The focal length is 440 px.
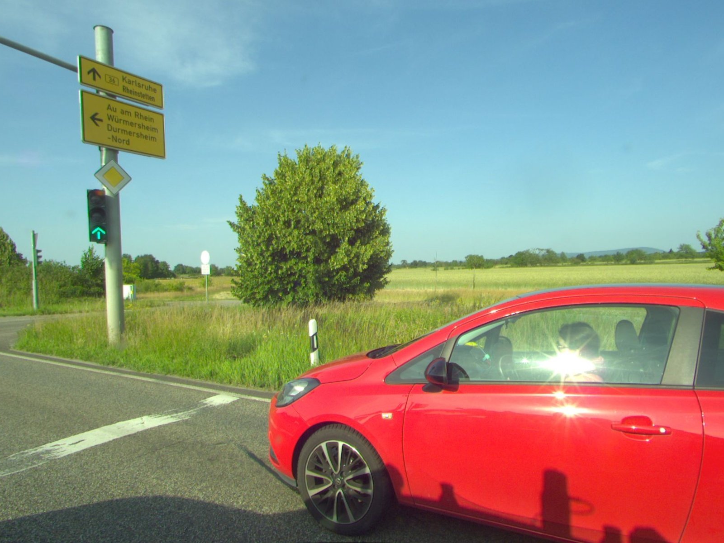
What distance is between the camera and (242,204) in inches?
714

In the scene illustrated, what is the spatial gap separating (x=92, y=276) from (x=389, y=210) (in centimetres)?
2233

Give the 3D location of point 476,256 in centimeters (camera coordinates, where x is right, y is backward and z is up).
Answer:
(1034, -4093, 131)

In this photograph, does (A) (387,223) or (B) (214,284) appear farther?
(B) (214,284)

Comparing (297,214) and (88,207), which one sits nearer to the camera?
(88,207)

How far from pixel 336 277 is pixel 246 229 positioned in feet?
15.1

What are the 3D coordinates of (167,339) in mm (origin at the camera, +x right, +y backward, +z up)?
(-4116, -9177, -1382)

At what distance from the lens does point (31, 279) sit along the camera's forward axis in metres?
27.1

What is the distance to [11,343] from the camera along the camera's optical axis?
441 inches

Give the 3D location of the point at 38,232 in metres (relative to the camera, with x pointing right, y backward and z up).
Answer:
(-16.77, -22.37, 1.95)

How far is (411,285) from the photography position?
56.1 m

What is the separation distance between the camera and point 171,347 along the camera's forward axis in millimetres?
8621

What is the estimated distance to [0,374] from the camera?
727cm

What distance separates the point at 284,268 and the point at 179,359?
985 cm

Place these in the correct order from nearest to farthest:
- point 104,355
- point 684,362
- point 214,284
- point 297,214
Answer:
point 684,362 < point 104,355 < point 297,214 < point 214,284

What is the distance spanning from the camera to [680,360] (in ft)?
9.82

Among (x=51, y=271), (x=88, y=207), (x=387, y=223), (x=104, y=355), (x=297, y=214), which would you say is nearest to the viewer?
(x=104, y=355)

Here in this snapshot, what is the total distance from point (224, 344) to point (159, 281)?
66.0m

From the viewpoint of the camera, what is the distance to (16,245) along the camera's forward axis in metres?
38.5

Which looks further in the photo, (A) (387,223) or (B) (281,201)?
(A) (387,223)

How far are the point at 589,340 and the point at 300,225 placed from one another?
1572cm

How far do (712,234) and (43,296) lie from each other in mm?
35925

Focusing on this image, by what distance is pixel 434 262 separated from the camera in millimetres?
32768
